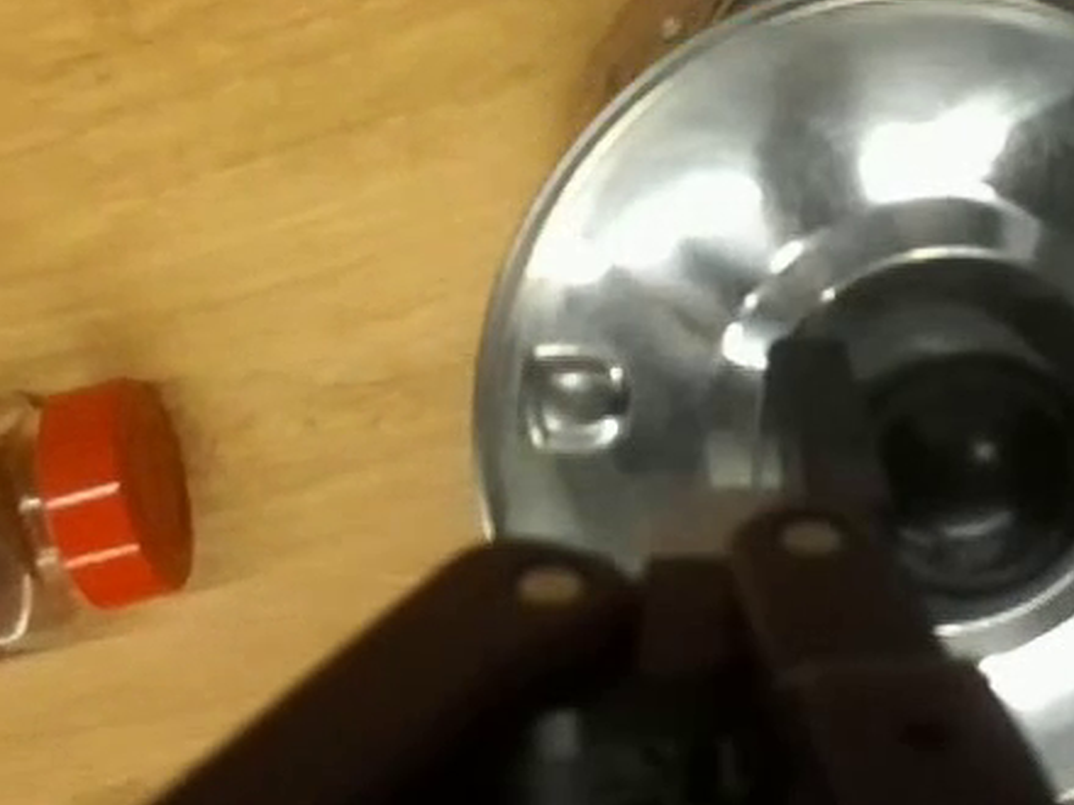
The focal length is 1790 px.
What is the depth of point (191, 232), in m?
0.36
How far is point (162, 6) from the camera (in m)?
0.35
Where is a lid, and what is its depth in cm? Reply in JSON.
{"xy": [103, 437], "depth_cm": 33.9}
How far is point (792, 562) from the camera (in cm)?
12.4
